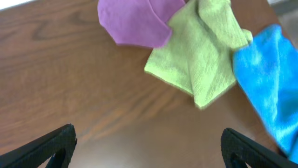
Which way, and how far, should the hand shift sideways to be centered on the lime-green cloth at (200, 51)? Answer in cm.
About 11 cm right, I think.

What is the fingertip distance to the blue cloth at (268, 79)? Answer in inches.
Something like 12 in.

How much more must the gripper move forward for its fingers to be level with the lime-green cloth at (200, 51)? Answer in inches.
Still 9 in.

